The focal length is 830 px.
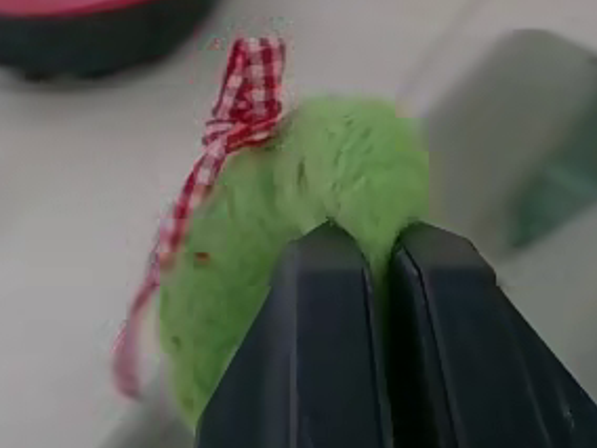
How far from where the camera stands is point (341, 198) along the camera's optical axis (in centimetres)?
9.6

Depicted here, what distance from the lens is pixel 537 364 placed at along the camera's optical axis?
70mm

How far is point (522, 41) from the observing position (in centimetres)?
23.4

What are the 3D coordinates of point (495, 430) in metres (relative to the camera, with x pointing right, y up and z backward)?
(0.015, -0.016, -0.064)

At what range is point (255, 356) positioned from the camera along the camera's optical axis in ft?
0.235

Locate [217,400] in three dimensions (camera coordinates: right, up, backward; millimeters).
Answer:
(-7, -15, -71)

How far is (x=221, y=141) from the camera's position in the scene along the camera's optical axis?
11.8 cm

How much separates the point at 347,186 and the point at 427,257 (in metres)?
0.016

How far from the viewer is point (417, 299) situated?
0.077 m

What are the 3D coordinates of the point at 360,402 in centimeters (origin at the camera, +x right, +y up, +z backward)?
(0.5, -1.4, -6.5)

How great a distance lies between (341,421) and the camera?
63 mm

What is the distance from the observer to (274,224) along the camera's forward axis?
0.105m

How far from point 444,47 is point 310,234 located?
467 millimetres

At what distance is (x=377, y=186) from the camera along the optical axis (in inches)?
3.81
